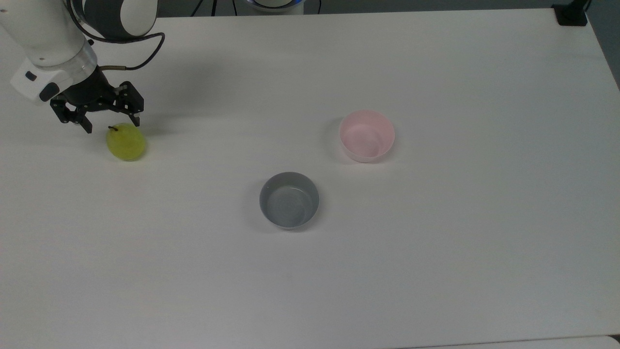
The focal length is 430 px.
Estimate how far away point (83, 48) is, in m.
0.662
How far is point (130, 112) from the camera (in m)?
0.809
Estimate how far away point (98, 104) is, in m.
0.767
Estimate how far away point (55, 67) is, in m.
0.645
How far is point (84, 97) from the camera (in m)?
0.721
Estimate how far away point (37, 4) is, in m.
0.567
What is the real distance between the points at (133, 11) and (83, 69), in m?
0.151
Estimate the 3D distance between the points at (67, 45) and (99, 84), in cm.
9.9
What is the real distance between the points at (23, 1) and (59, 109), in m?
0.258
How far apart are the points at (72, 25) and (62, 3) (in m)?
0.036
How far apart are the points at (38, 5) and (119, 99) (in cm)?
24.7
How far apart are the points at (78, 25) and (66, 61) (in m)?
0.061
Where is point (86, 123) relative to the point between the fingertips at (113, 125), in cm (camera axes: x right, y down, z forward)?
-4.2, 0.0, -2.1
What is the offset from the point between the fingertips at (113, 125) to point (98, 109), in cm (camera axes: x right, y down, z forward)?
0.0, -2.1, -6.3
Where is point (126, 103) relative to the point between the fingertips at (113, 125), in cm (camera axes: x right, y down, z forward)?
4.2, -3.7, -3.8
